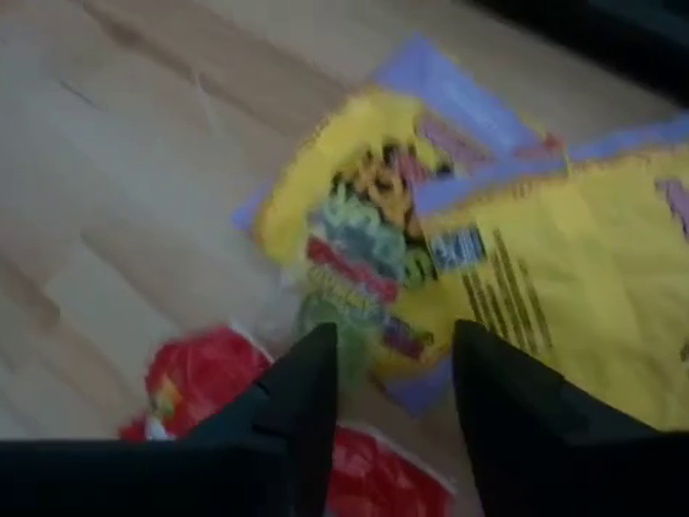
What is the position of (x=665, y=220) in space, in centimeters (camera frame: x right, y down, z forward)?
(7.3, -0.9, 10.6)

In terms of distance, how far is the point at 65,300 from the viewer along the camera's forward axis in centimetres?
15.7

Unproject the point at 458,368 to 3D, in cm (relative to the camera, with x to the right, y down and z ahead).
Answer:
(2.3, 2.2, 9.3)

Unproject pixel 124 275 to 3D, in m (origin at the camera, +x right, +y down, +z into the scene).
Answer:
(-0.073, 0.005, 0.153)

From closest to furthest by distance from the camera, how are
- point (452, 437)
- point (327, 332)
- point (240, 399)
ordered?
point (240, 399)
point (327, 332)
point (452, 437)

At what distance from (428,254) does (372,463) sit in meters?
0.055

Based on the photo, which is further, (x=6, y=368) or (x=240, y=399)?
(x=6, y=368)

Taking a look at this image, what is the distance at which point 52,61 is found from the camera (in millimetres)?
179

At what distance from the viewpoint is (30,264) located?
16.3 centimetres

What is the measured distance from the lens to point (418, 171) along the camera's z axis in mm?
125

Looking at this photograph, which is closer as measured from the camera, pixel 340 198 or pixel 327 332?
pixel 327 332

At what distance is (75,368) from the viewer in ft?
0.496

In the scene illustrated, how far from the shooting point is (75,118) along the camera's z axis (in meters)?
0.171

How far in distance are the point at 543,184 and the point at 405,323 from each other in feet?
0.160

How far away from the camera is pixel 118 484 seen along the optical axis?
0.036 m

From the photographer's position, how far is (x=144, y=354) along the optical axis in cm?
14.6

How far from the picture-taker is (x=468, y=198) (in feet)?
0.391

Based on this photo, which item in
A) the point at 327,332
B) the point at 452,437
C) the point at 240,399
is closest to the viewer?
the point at 240,399

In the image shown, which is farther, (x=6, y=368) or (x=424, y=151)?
(x=6, y=368)

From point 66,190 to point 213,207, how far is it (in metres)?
0.060

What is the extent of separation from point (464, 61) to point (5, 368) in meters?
0.182

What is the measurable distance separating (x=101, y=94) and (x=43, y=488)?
0.553 ft

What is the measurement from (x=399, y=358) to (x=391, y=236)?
0.032m
